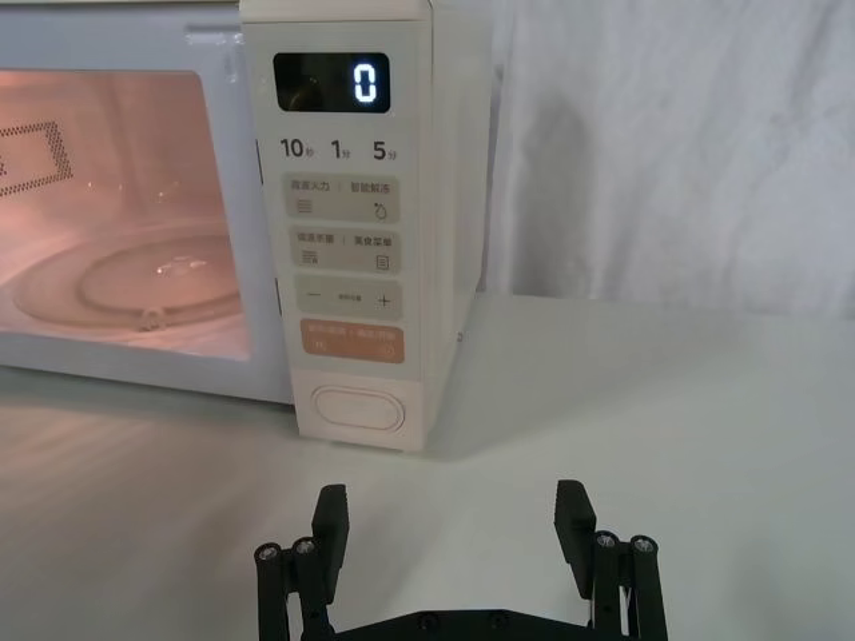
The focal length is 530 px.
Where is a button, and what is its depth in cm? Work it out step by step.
Position in the image: (342, 406)
Opposite edges: (313, 402), (403, 414)
Apparent size = √((403 − 313)² + (414 − 402)²) = 91 px
True size ≈ 5.6 cm
Distance = focal length × true size ÷ apparent size = 530 × 5.6 ÷ 91 = 32.6 cm
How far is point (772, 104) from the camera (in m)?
0.498
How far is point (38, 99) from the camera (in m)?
0.494
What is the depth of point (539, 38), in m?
0.509
